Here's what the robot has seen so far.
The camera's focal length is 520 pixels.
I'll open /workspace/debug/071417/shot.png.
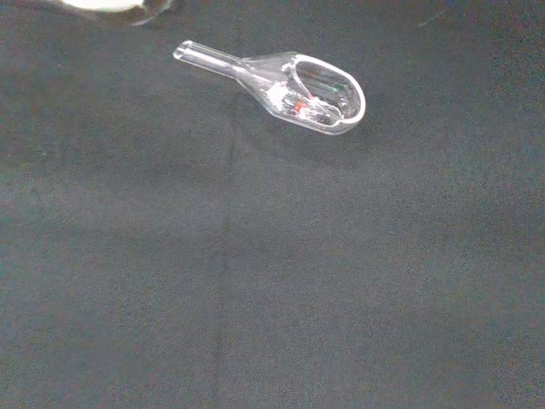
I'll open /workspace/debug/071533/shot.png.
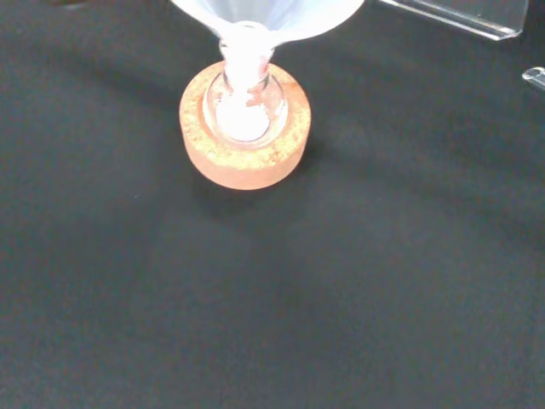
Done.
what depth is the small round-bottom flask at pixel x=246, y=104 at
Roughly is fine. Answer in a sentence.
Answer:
Relative to the camera, the small round-bottom flask at pixel x=246, y=104 sits at a depth of 295 millimeters.
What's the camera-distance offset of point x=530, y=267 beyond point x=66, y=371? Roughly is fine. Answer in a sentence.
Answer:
From the camera, point x=530, y=267 is more distant than point x=66, y=371 by 45 millimeters.
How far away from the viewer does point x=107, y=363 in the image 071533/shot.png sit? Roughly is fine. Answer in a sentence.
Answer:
The z-distance from the camera to point x=107, y=363 in the image 071533/shot.png is 279 millimeters.
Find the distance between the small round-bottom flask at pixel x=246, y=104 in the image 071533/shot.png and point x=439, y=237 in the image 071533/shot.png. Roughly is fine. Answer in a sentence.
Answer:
From the small round-bottom flask at pixel x=246, y=104 in the image 071533/shot.png to point x=439, y=237 in the image 071533/shot.png it is 144 millimeters.
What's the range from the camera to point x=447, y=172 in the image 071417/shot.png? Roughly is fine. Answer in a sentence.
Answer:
As far as I can tell, point x=447, y=172 in the image 071417/shot.png is 304 millimeters from the camera.
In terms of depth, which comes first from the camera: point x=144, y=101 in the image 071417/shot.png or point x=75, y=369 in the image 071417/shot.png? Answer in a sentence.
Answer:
Between point x=144, y=101 in the image 071417/shot.png and point x=75, y=369 in the image 071417/shot.png, the one that comes first in depth is point x=75, y=369 in the image 071417/shot.png.
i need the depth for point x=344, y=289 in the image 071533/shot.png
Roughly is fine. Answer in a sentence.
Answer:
The photo places point x=344, y=289 in the image 071533/shot.png at a depth of 305 millimeters.
